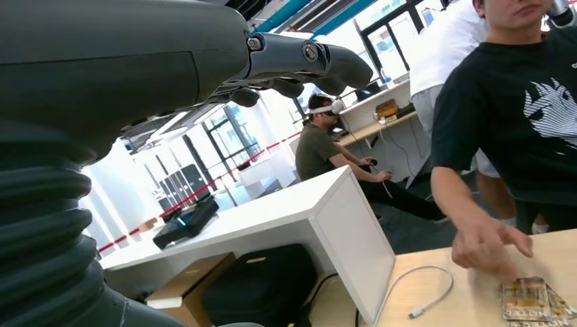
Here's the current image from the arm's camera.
Operator: What's the depth of point (x=381, y=189) in this frame (metres)? Reply in plain English.
Robot: The z-distance from the camera to point (x=381, y=189) is 2.02 m.
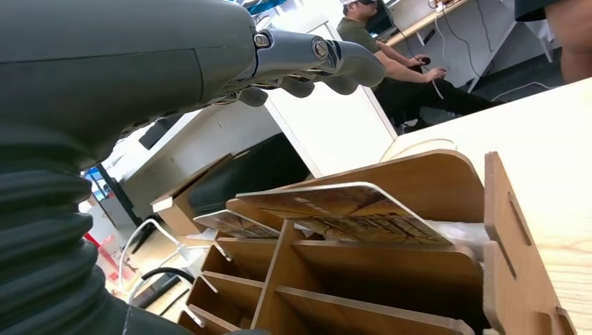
Operator: What's the depth of point (x=106, y=264) in this frame (metres)? Reply in plain English.
Robot: The z-distance from the camera to point (x=106, y=264) is 0.72 m.
